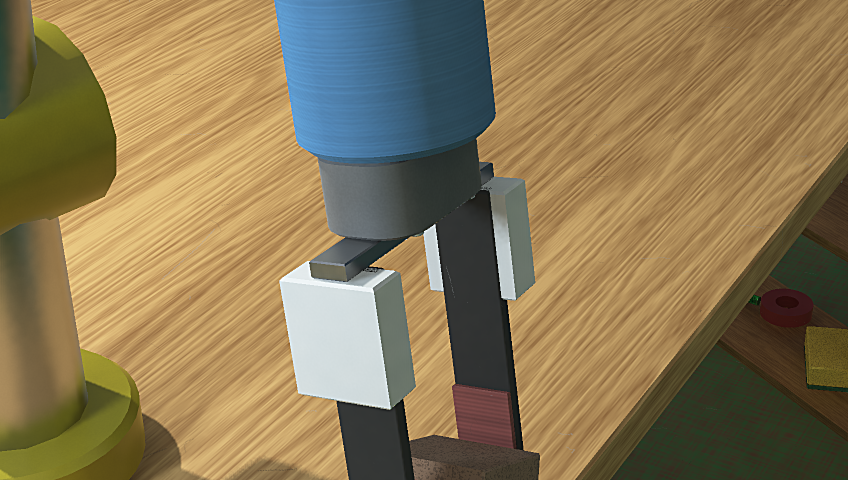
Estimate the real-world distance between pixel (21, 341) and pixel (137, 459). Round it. 10 cm.
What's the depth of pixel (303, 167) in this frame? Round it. 109 cm.
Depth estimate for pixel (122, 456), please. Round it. 77 cm.
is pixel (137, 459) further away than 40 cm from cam Yes.
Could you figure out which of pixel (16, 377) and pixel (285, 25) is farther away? Pixel (16, 377).
